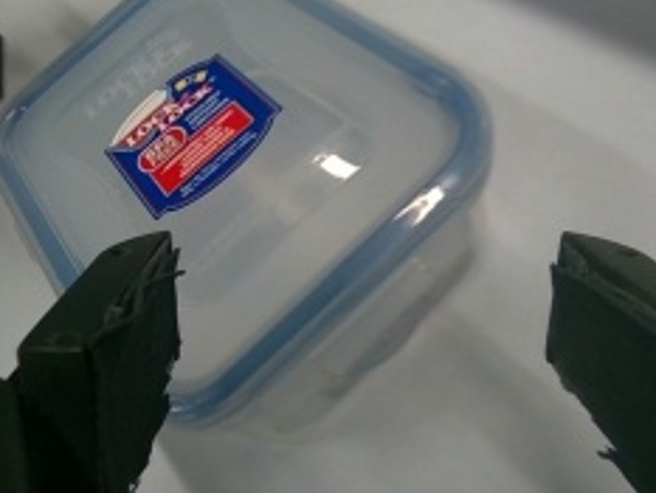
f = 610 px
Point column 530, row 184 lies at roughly 6.4 in from the camera.
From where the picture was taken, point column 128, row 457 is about 3.0 in away.
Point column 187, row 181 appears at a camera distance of 5.2 in.
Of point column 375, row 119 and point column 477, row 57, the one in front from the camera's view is point column 375, row 119.
